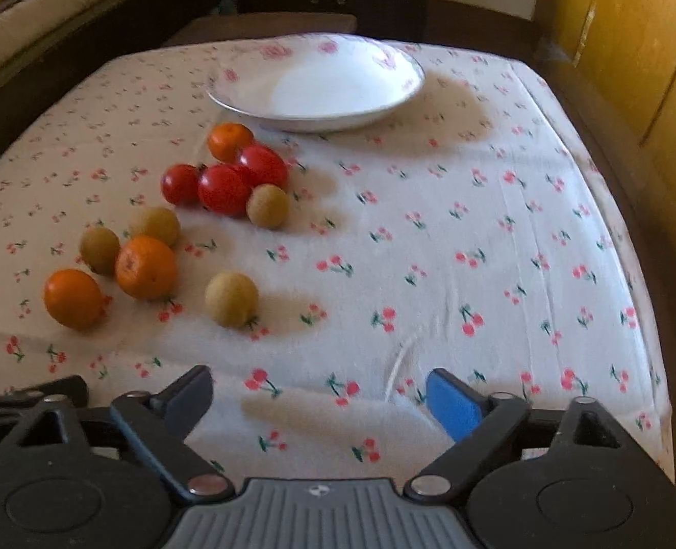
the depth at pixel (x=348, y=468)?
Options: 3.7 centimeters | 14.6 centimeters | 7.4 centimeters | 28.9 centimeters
14.6 centimeters

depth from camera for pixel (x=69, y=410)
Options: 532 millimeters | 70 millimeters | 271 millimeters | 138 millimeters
70 millimeters

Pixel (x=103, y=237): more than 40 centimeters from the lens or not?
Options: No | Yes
No

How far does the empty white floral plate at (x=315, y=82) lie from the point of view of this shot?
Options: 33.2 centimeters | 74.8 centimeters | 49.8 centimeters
33.2 centimeters

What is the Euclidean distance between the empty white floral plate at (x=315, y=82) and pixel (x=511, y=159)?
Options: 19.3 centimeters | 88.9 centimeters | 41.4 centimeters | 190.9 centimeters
19.3 centimeters

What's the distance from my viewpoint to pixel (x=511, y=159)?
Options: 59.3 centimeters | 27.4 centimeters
27.4 centimeters

